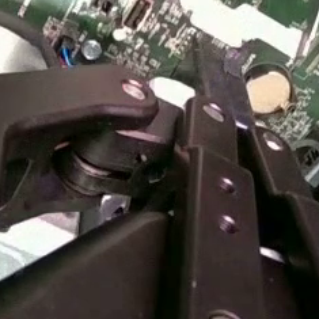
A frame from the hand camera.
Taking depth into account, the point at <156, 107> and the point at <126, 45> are 104 mm apart.
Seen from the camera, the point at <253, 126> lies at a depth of 129 mm.
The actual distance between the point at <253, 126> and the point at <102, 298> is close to 71 mm.
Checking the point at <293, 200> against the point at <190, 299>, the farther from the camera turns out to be the point at <293, 200>.
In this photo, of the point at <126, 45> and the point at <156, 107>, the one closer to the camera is the point at <156, 107>.
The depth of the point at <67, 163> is 109 mm.
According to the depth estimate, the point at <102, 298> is 70 mm from the camera.
